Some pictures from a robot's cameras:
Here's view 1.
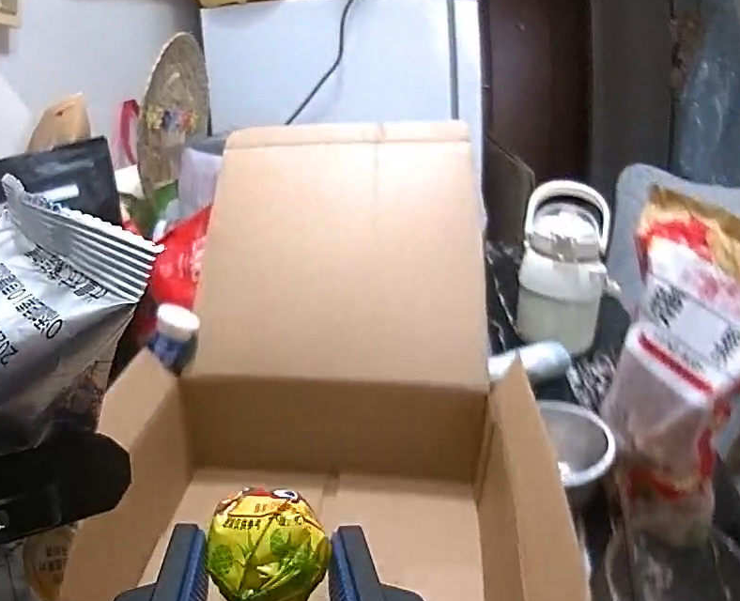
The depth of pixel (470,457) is 43.0 centimetres.
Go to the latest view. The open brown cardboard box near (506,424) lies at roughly 35.7 centimetres from the camera.
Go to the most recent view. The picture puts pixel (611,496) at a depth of 40.4 centimetres.
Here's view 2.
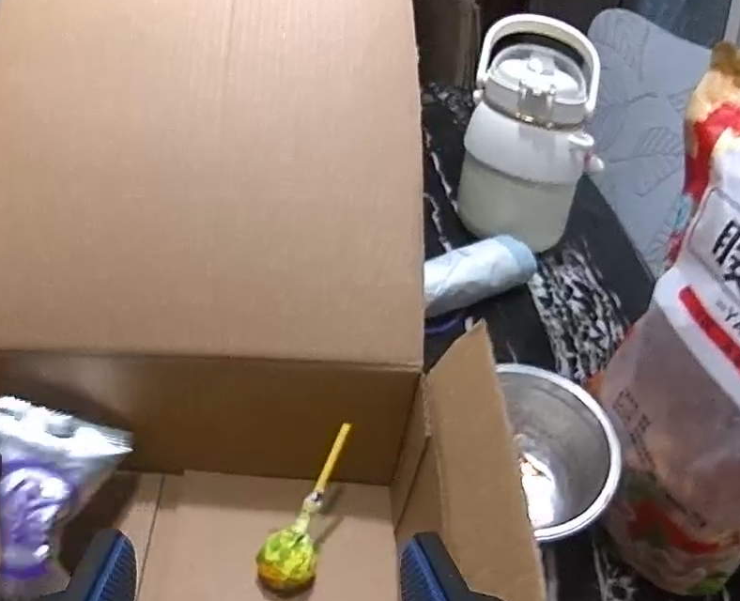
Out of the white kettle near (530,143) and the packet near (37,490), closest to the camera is the packet.
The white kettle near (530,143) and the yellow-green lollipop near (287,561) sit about 33.2 centimetres from each other.
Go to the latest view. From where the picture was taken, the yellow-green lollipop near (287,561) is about 22.4 centimetres away.
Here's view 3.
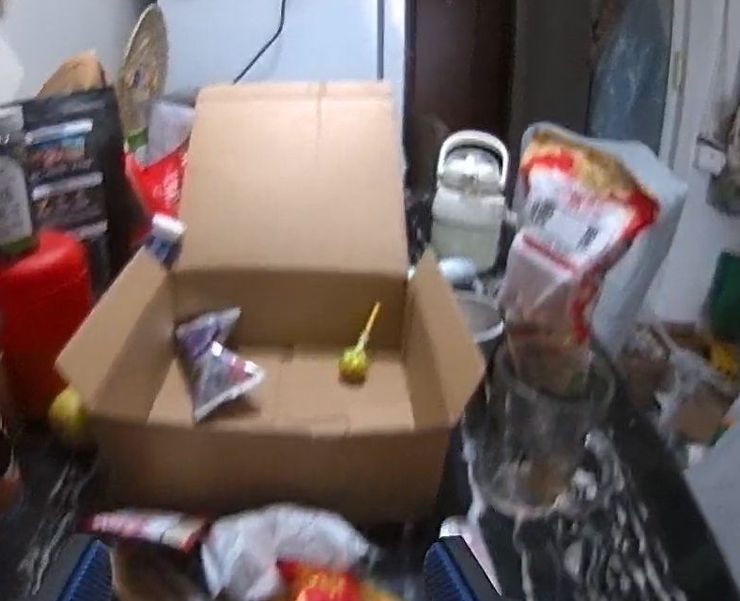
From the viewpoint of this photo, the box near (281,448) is 34.2 centimetres away.
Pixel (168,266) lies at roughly 54.0 centimetres from the camera.
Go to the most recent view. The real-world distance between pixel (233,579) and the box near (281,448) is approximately 9.0 centimetres.
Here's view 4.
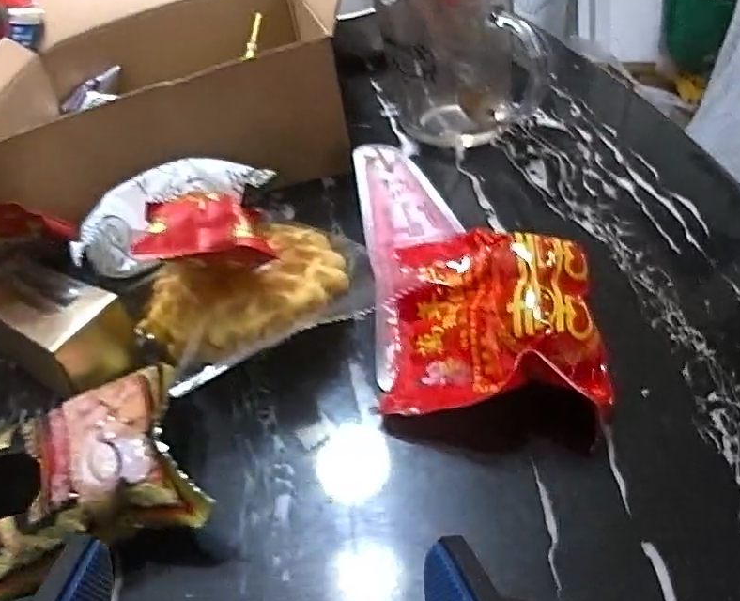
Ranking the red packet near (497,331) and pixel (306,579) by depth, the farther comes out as the red packet near (497,331).
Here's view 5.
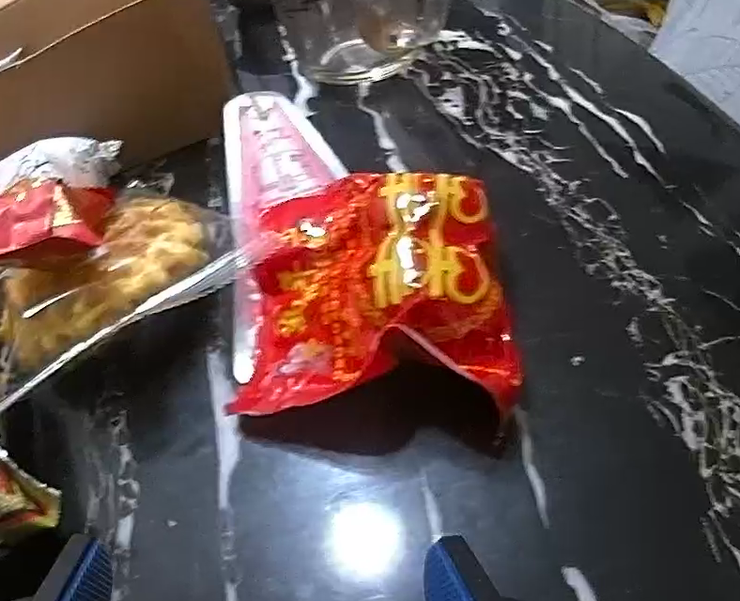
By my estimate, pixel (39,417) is 18.4 centimetres from the camera.
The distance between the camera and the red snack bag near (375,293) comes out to 15.3 centimetres.
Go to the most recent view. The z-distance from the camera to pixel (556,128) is 25.2 centimetres.
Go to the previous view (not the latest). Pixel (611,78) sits 43.9 centimetres from the camera.
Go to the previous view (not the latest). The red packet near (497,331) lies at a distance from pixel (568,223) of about 12.1 centimetres.
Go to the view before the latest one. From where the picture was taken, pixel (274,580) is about 16.7 centimetres away.
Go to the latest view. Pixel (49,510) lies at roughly 13.7 centimetres from the camera.
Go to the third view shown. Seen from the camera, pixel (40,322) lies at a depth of 40.3 centimetres.
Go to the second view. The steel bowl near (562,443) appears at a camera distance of 28.8 centimetres.
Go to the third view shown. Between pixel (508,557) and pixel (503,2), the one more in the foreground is pixel (508,557).
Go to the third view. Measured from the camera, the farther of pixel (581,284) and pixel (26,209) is pixel (581,284).
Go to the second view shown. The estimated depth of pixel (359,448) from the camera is 26.6 centimetres.
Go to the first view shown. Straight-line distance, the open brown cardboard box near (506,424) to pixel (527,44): 375.3 centimetres.
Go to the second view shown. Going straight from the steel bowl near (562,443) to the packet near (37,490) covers 25.8 centimetres.
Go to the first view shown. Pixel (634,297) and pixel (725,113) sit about 144.0 centimetres from each other.
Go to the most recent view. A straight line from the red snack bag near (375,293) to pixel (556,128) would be 15.4 centimetres long.
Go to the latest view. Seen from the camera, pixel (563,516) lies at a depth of 13.7 centimetres.
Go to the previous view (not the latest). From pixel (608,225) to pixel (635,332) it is 7.8 centimetres.
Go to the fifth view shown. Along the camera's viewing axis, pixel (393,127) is 26.9 centimetres out.
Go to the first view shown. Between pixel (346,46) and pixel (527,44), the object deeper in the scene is pixel (527,44).
